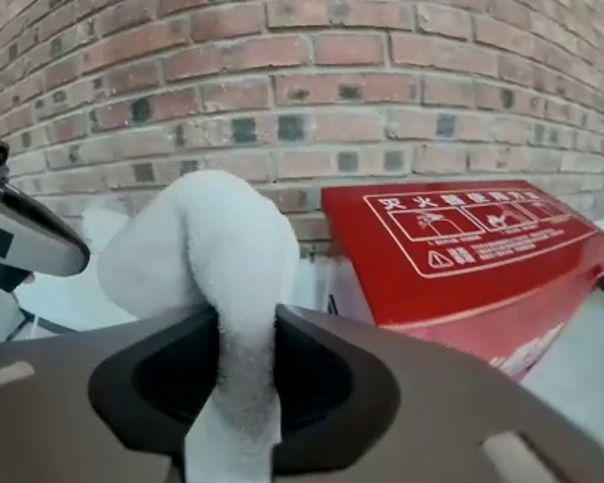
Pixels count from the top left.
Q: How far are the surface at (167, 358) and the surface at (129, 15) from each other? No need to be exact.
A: Approx. 48 cm.
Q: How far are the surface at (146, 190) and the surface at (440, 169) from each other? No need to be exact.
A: Approx. 56 cm.
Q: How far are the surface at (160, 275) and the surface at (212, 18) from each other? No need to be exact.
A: Approx. 38 cm.
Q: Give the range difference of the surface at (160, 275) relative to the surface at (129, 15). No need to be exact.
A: Approx. -9 cm.
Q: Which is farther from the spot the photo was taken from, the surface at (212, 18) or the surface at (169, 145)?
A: The surface at (169, 145).
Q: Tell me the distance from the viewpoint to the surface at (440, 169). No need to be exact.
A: Approx. 39 cm.
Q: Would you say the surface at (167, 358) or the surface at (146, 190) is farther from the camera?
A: The surface at (146, 190).
